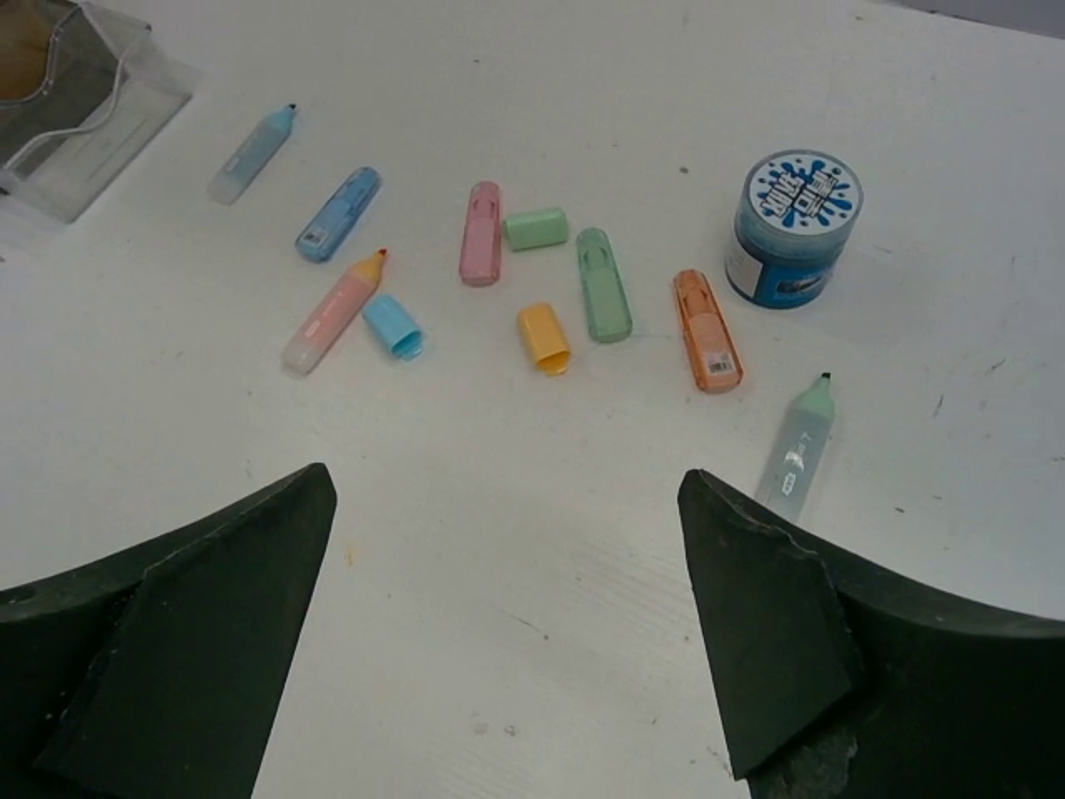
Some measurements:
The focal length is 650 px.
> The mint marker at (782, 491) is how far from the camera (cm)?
35cm
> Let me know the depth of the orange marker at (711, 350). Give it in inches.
15in
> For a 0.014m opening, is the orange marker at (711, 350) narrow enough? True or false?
false
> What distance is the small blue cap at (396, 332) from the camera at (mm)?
413mm
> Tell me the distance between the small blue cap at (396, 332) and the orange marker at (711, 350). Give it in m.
0.19m
